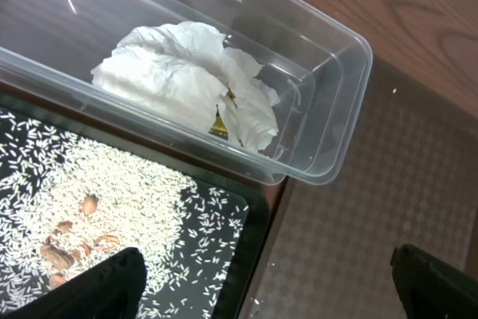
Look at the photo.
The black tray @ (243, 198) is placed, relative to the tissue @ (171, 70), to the right in this shot.
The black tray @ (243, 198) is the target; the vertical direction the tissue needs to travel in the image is down.
